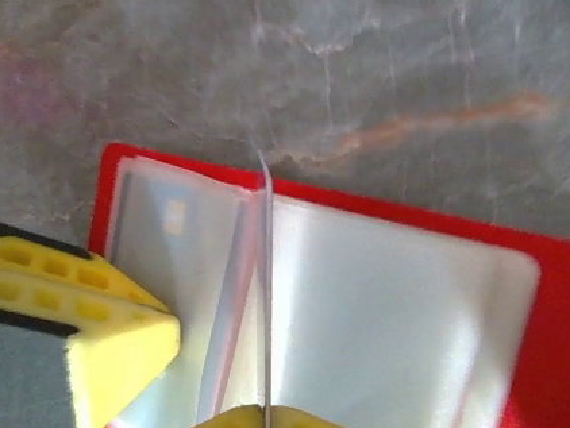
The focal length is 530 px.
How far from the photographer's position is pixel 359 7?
0.15 m

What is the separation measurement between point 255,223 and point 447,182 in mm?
54

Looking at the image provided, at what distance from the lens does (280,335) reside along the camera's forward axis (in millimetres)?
146

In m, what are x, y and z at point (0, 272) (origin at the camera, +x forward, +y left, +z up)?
(0.143, 0.079, -0.016)

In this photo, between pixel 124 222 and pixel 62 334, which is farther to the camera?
pixel 124 222

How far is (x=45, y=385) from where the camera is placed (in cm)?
13.1

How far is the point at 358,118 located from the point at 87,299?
0.09 meters

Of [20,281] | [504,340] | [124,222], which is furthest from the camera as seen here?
[124,222]

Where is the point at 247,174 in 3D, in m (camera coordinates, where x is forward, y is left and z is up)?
(0.158, 0.011, 0.012)

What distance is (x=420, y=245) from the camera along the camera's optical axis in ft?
0.41

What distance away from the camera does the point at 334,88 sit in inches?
6.02

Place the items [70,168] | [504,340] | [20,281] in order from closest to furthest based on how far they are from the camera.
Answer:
[504,340]
[20,281]
[70,168]

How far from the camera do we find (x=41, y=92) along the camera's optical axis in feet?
0.75

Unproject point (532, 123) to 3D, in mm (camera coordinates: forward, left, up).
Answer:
(124, -57, 21)

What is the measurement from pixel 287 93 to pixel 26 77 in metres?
0.14

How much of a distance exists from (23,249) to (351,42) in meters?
0.12

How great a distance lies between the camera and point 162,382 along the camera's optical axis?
0.556ft

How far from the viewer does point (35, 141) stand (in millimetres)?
229

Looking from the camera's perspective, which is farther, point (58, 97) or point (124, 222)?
point (58, 97)

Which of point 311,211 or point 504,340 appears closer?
point 504,340

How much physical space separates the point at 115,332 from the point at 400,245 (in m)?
0.08

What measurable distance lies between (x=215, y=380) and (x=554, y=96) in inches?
4.62

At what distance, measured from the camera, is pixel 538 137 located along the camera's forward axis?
12.3 cm
